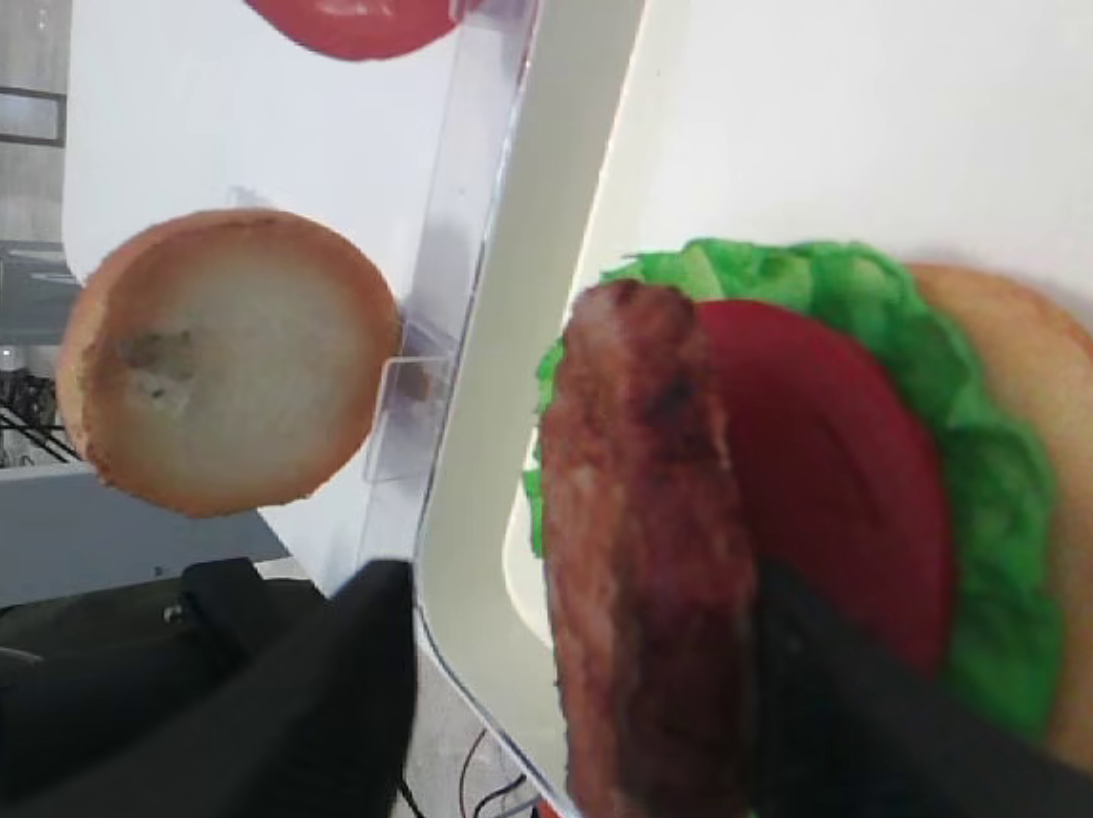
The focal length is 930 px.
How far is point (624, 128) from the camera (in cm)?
22.6
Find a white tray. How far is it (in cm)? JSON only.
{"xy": [998, 134], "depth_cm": 16.1}
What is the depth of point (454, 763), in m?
1.860
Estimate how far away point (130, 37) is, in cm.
47.4
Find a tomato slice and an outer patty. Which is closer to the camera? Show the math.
Tomato slice: at (350, 29), depth ≈ 22.8 cm
Outer patty: at (651, 567), depth ≈ 10.9 cm
Compare the depths: 10.9 < 22.8
Answer: outer patty
